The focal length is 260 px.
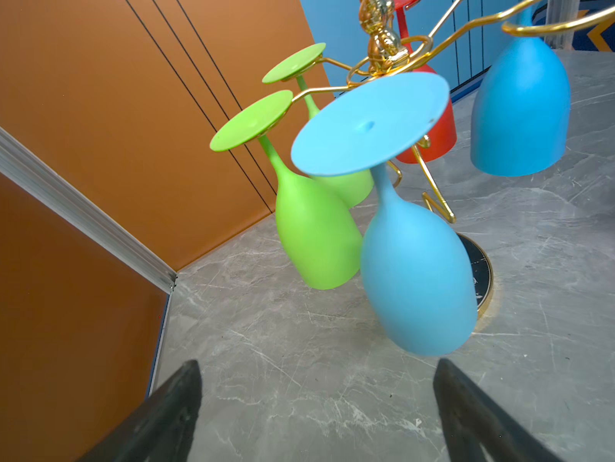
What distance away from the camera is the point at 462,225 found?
16.25 inches

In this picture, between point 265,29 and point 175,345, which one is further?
point 175,345

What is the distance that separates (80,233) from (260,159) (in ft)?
1.380

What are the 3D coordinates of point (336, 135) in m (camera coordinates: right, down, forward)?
(0.015, -0.044, 0.126)

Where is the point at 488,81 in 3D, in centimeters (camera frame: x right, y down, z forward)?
(17.3, -13.3, 23.7)

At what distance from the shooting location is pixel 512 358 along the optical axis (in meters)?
0.281

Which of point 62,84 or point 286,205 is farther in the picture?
point 62,84

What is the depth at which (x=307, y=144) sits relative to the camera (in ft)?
0.431

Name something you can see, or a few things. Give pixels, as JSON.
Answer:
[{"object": "blue wine glass", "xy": [418, 280]}]

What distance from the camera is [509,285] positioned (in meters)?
0.327

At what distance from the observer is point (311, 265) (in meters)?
0.257

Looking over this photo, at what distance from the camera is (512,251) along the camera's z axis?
1.152ft

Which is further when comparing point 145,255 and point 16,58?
point 145,255

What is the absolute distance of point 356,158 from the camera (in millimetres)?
103

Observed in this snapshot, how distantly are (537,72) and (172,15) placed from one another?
55.9cm

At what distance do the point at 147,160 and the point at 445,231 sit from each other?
636mm

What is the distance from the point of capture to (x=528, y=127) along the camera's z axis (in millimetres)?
226

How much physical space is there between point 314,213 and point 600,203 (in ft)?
1.344
